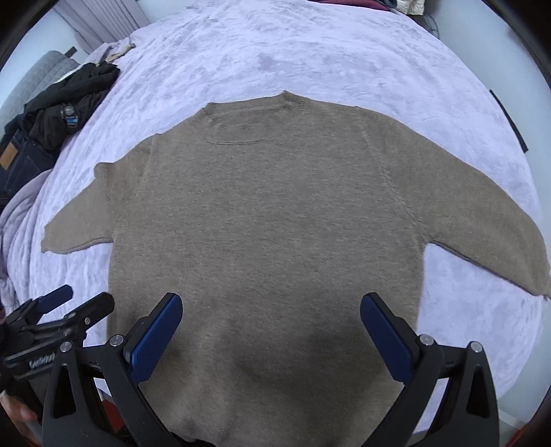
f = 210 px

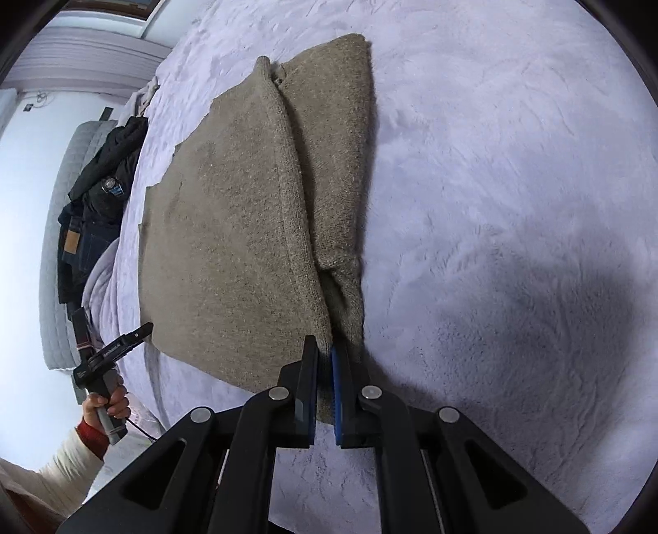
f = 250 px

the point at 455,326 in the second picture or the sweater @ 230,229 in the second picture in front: The point at 455,326 in the second picture.
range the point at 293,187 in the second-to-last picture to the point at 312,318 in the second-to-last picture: 0.139 meters.
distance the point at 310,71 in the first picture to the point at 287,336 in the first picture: 0.383 meters.
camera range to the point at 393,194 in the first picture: 0.205 meters.
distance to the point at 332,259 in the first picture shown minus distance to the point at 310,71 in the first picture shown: -0.066 meters.
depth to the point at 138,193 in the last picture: 0.490 meters.
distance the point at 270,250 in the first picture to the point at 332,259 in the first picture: 0.063 meters.
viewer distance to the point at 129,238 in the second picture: 0.560 meters.
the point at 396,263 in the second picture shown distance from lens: 0.093 meters.
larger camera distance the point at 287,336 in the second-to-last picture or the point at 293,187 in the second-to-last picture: The point at 293,187 in the second-to-last picture.
